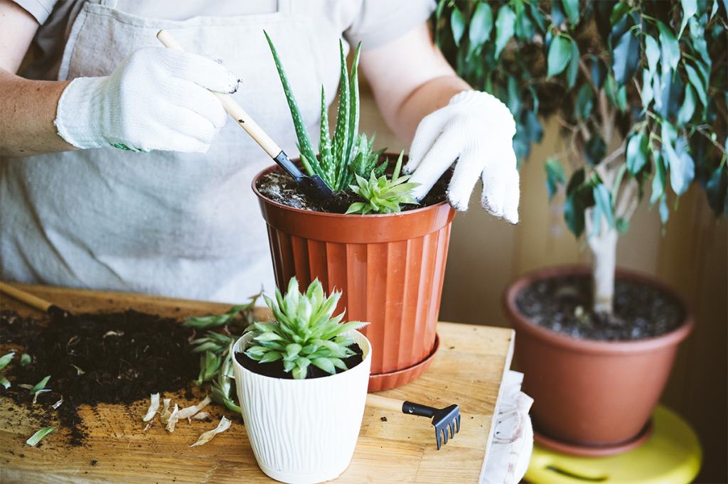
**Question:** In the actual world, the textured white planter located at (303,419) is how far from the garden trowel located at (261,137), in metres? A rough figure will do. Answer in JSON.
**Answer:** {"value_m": 0.28}

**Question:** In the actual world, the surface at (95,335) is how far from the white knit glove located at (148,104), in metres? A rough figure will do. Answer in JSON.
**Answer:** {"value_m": 0.29}

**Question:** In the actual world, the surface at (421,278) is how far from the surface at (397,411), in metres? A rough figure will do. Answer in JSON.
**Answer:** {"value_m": 0.13}

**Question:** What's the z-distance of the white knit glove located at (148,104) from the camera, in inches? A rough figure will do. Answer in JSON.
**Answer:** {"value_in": 39}

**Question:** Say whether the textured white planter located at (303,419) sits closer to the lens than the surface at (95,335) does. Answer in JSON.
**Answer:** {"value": true}

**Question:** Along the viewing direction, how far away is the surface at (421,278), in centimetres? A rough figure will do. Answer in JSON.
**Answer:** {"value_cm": 103}

